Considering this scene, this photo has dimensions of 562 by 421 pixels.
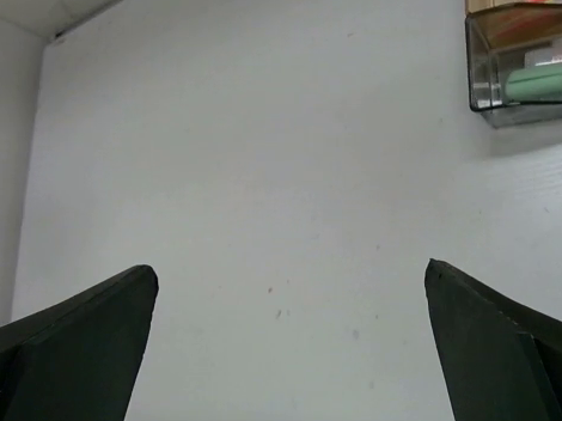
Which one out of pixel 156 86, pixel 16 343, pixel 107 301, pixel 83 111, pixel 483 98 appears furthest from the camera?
pixel 83 111

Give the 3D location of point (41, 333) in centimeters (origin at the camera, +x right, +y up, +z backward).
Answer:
(-4.6, -2.4, -9.3)

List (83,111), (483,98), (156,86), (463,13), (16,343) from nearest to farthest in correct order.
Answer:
(16,343)
(483,98)
(463,13)
(156,86)
(83,111)

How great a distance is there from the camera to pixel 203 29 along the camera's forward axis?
0.645m

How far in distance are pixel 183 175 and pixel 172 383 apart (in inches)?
9.90

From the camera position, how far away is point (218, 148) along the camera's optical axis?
1.912 ft

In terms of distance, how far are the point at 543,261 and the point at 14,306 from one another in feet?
2.530

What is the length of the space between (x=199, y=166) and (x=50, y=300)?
33.5 cm

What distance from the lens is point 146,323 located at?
0.145 m

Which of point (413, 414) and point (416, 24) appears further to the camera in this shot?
point (416, 24)

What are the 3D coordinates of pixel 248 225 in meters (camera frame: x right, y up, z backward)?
(-0.036, -0.017, -0.531)

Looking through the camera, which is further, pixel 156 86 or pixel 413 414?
pixel 156 86

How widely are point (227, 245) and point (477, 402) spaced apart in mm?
453

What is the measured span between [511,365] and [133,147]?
65.7 centimetres

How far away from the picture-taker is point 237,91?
584mm

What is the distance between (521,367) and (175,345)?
523 millimetres

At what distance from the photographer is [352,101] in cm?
48.5

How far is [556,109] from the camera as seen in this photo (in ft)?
1.164

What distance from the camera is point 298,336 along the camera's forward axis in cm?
46.7

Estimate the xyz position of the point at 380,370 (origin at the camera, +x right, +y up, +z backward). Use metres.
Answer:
(0.089, -0.141, -0.413)

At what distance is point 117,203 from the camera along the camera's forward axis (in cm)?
67.5

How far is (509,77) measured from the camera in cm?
37.0

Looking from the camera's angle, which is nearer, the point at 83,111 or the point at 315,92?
the point at 315,92
